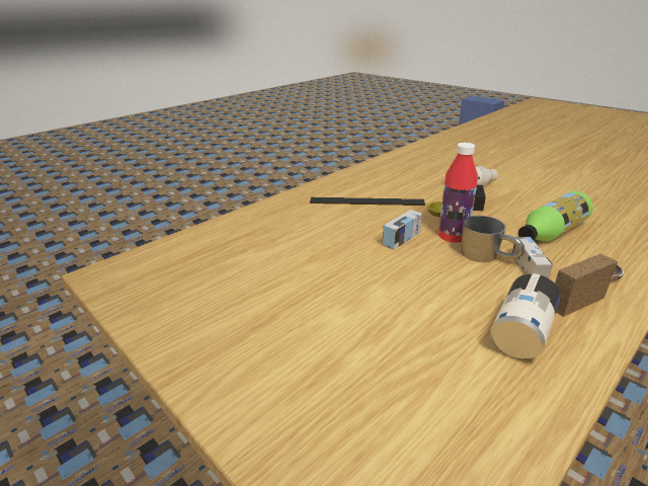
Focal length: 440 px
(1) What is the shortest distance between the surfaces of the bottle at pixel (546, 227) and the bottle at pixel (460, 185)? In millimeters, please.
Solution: 85
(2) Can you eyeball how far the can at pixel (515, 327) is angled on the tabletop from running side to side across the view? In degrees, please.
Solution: 57
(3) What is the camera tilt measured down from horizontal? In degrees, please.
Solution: 30
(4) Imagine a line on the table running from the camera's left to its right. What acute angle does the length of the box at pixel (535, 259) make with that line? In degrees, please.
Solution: 90
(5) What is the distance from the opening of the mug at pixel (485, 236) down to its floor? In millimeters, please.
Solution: 52
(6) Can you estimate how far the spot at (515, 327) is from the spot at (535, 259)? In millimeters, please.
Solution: 210
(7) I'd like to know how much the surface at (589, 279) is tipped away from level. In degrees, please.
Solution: 90
